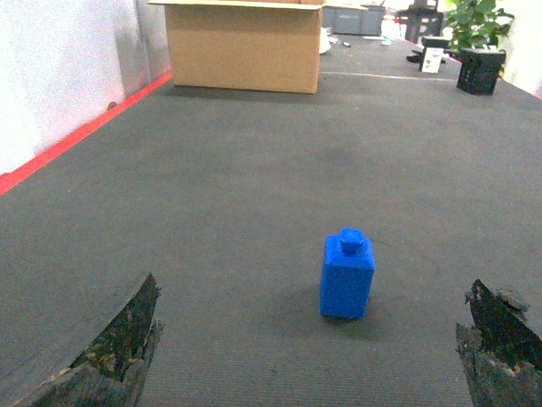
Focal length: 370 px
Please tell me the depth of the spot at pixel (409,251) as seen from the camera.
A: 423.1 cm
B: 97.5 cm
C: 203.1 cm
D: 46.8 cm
D

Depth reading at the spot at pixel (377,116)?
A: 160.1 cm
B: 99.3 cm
B

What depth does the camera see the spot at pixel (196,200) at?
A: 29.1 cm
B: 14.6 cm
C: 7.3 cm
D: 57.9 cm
D

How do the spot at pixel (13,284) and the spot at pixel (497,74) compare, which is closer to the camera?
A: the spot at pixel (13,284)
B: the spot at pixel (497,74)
A

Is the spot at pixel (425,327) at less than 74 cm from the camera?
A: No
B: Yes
B

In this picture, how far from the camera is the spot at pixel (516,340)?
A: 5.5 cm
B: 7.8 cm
B

